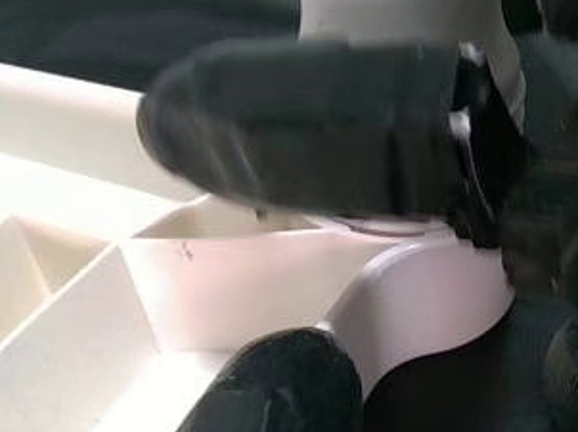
(1) What's the camera depth reading for the spot at pixel (393, 291)?
Solution: 13.8 cm
(2) What distance separates the spot at pixel (510, 322) from the camera?
Solution: 16.4 cm
(3) how about the spot at pixel (479, 337), is it farther than 37 cm from the camera
Solution: no
(4) What is the depth value of the spot at pixel (500, 150)?
Solution: 9.9 cm
(5) am i right that the spot at pixel (184, 88) is further from camera than the spot at pixel (217, 276)
Solution: no
(6) Report the depth value at the spot at pixel (201, 172).
Solution: 11.7 cm
